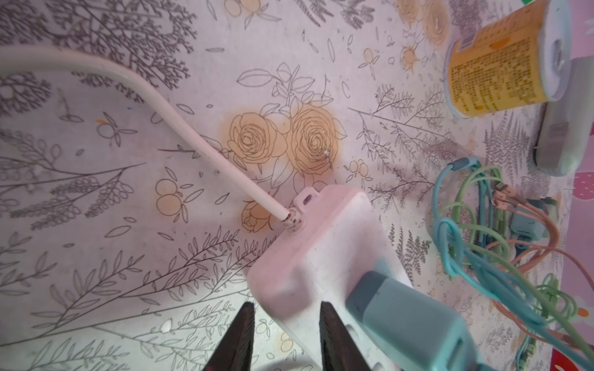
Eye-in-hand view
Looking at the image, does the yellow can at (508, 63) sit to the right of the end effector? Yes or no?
yes

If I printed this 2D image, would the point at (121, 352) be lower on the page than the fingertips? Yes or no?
yes

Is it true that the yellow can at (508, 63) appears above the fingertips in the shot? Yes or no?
yes

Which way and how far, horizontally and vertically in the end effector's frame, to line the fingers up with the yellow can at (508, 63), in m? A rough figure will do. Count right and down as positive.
(0.17, -0.10)

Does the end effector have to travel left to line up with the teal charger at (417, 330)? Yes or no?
no

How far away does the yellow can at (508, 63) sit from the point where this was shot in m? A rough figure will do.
0.16

